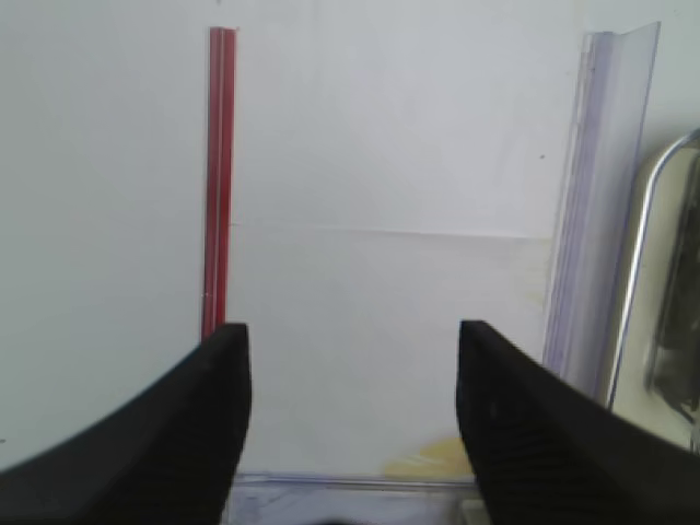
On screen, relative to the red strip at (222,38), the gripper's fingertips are lower.
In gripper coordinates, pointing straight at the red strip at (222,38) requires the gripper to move up.
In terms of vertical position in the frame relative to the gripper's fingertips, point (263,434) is further down.
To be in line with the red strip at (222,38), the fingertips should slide 54mm to the left.
